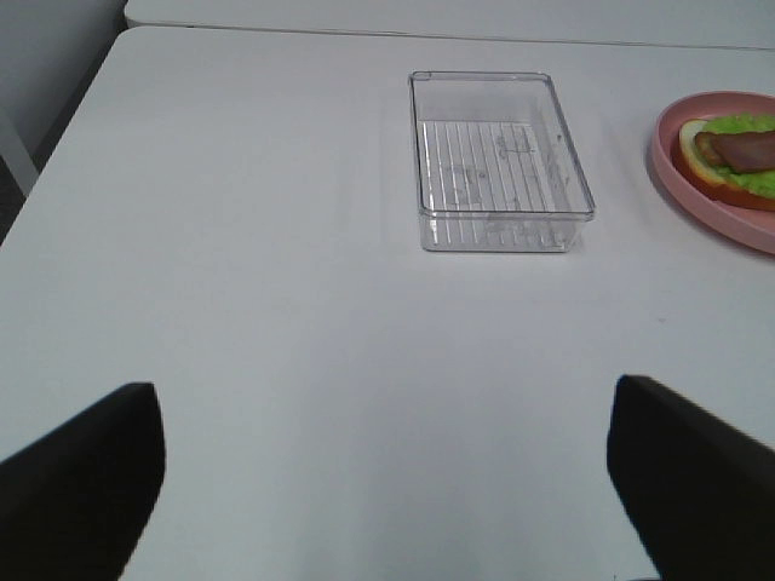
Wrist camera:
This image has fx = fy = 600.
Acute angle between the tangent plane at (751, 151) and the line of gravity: 77°
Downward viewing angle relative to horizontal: 52°
